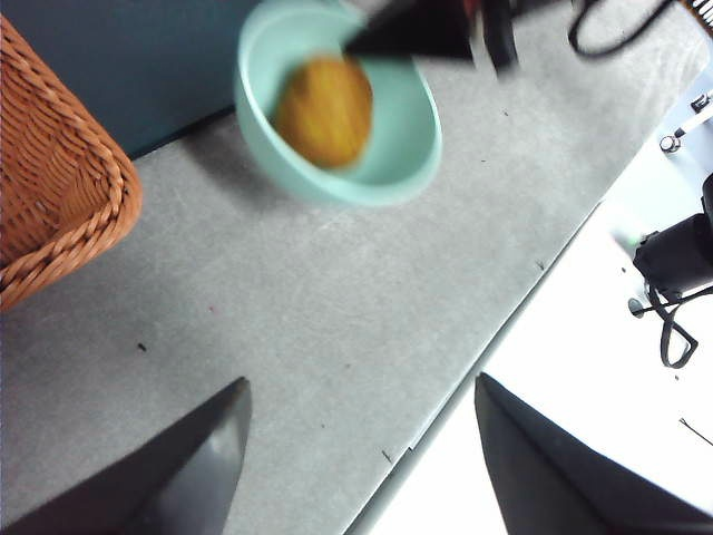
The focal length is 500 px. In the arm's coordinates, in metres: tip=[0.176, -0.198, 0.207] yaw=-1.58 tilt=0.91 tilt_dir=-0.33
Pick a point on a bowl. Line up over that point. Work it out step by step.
Bowl: at (283, 32)
Spot straight below the gripper: (240, 475)
Error right in the picture ~ -0.015 m, after correcting for the viewing angle (in raw pixels, the point is right of the landing spot)
Error up in the picture ~ 0.244 m
Picture right, in the arm's axes = (cos(yaw), sin(yaw)) = (cos(-1.58), sin(-1.58)) = (-0.009, -1.000)
Picture up, in the arm's axes = (-sin(yaw), cos(yaw)) = (1.000, -0.009)
Move = error right * picture right + error up * picture up = -0.015 * (-0.009, -1.000) + 0.244 * (1.000, -0.009) = (0.244, 0.013) m
Goal = tip + move = (0.176, -0.198) + (0.244, 0.013) = (0.420, -0.185) m
Distance to move = sqrt(0.244**2 + 0.013**2) = 0.244 m
Lined up before the move (within 0.02 m)? 0.244 >= 0.02, so no
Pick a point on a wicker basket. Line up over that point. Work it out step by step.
Wicker basket: at (70, 194)
Spot straight below the gripper: (240, 475)
Error right in the picture ~ -0.107 m
Error up in the picture ~ 0.126 m
Picture right, in the arm's axes = (cos(yaw), sin(yaw)) = (cos(-1.58), sin(-1.58)) = (-0.009, -1.000)
Picture up, in the arm's axes = (-sin(yaw), cos(yaw)) = (1.000, -0.009)
Move = error right * picture right + error up * picture up = -0.107 * (-0.009, -1.000) + 0.126 * (1.000, -0.009) = (0.127, 0.106) m
Goal = tip + move = (0.176, -0.198) + (0.127, 0.106) = (0.303, -0.092) m
Distance to move = sqrt(0.127**2 + 0.106**2) = 0.165 m
Lined up before the move (within 0.02 m)? 0.165 >= 0.02, so no
